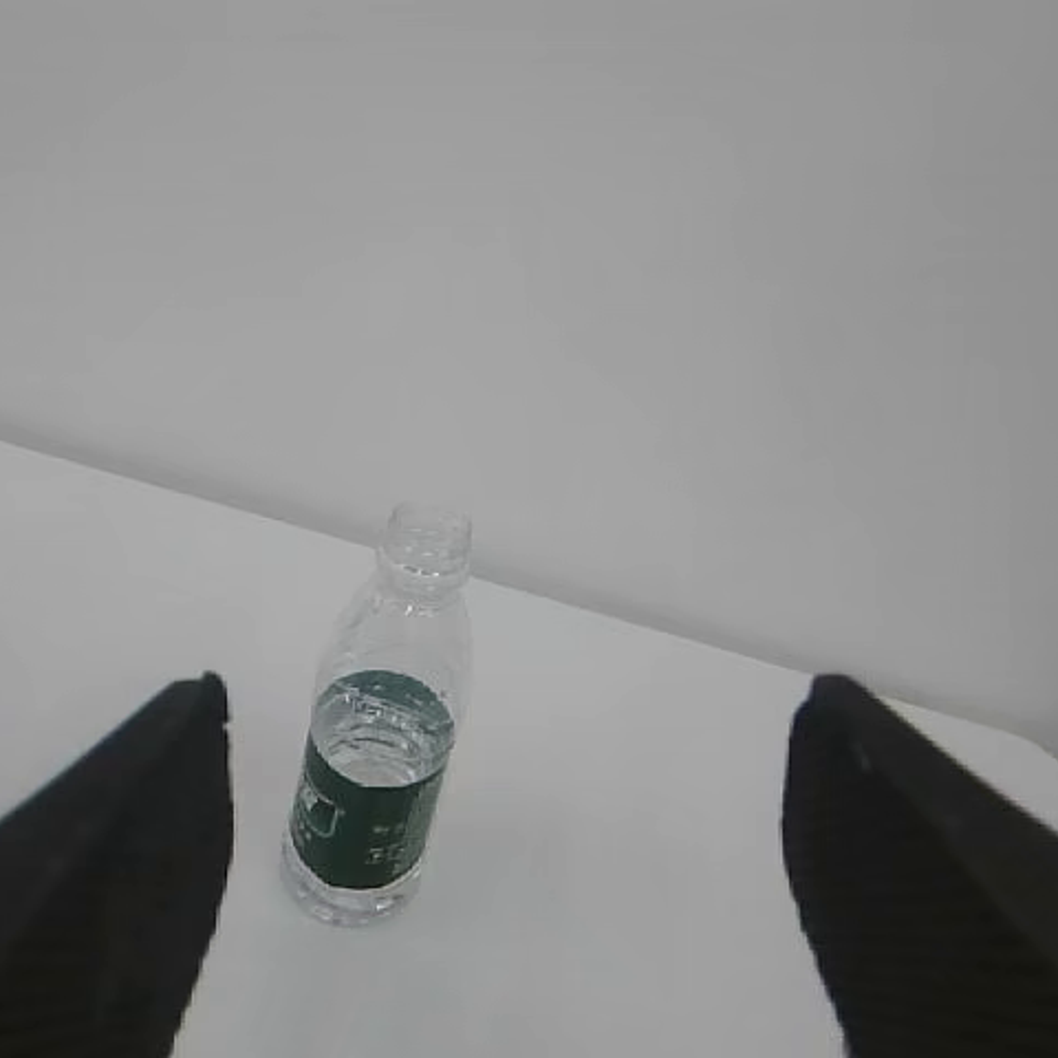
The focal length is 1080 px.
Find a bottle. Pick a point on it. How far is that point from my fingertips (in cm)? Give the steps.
Where the fingertips would meet: at (504, 716), depth ≈ 12.1 cm
Bottle: at (393, 673), depth ≈ 38.6 cm
Ahead = object depth − fingertip depth = 38.6 − 12.1 = 26.5 cm
Right of the fingertips ≈ -4.2 cm
Down from the fingertips ≈ 4.0 cm
Straight-line distance = √(ahead² + right² + down²) = √(26.5² + (-4.2)² + 4.0²) = 27.1 cm
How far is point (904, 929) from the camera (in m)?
0.090
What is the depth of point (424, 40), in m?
0.522
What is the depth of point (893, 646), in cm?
65.8
